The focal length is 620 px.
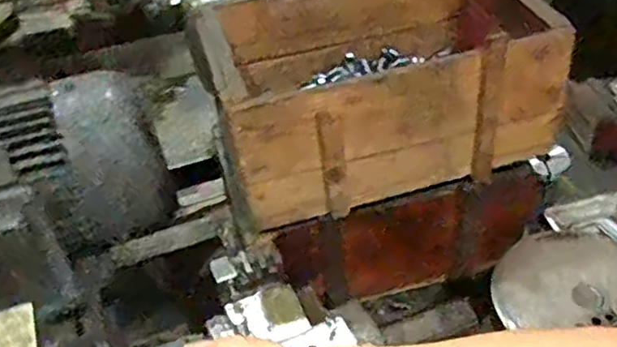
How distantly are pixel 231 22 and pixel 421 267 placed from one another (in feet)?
1.267

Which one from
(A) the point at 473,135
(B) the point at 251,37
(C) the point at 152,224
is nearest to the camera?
(A) the point at 473,135

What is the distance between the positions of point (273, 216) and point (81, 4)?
80.7 centimetres

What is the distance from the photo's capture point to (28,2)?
1315 millimetres

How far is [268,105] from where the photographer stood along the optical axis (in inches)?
23.04

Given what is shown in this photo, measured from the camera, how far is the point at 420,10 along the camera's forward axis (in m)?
0.803

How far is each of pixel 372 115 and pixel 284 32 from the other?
0.252 m

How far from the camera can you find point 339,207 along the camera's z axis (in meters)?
0.663

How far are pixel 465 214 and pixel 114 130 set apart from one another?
416 mm

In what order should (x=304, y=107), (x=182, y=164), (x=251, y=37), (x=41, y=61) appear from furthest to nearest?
(x=41, y=61) > (x=182, y=164) > (x=251, y=37) > (x=304, y=107)

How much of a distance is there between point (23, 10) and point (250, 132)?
90.0 centimetres

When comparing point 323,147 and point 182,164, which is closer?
point 323,147

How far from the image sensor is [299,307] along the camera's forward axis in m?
0.605

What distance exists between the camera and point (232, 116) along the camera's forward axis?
22.93 inches

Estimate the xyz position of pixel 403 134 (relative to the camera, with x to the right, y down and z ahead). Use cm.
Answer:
(9.9, -3.9, 64.1)

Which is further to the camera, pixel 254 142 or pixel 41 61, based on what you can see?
pixel 41 61

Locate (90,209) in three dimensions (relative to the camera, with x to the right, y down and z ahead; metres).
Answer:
(-0.231, 0.040, 0.690)

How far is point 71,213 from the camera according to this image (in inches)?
26.65

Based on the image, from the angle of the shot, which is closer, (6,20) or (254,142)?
(254,142)

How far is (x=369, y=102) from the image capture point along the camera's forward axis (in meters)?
0.611

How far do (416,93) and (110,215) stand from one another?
0.355m

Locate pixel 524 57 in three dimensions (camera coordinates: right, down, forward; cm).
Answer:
(22.0, -11.7, 62.8)

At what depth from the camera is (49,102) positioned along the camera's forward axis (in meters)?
0.689
